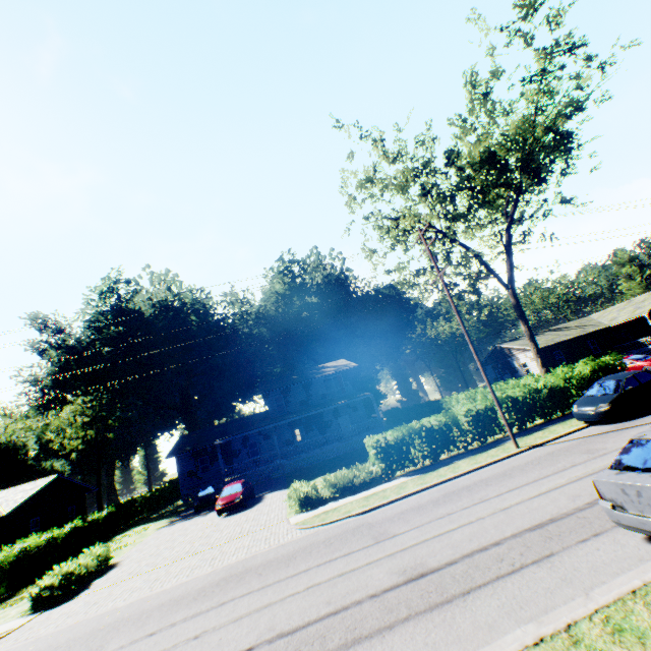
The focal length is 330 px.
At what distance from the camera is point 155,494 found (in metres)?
42.1

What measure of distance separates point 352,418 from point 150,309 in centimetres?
3262

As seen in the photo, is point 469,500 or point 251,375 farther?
point 251,375

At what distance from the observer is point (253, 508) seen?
2112cm

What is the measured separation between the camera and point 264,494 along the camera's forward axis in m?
25.2

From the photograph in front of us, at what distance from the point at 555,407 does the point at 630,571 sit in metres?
16.0

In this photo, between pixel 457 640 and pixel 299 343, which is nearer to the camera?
pixel 457 640

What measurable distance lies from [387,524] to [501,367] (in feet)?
128

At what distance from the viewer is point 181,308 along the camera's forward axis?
157 feet

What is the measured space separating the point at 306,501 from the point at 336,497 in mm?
1458

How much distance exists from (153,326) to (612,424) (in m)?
51.4

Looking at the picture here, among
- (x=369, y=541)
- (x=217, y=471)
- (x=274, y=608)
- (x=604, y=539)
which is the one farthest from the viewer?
(x=217, y=471)

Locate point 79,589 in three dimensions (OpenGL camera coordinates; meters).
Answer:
(-11.17, -12.01, -14.80)

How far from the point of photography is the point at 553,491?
29.8 ft

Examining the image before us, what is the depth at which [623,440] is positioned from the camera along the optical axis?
11414 mm

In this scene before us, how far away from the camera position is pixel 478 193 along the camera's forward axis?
19.6 meters

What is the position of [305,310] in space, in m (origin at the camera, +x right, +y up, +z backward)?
(-3.52, 2.61, -57.69)

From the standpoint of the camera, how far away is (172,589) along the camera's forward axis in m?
10.9

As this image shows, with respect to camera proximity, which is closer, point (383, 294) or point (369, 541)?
point (369, 541)

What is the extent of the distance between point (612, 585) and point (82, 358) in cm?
5963

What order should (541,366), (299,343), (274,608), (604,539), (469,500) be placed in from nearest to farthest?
(604,539) < (274,608) < (469,500) < (541,366) < (299,343)

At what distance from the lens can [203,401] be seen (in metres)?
50.6

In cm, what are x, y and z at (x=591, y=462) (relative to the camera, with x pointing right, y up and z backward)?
(847, -435, -1036)
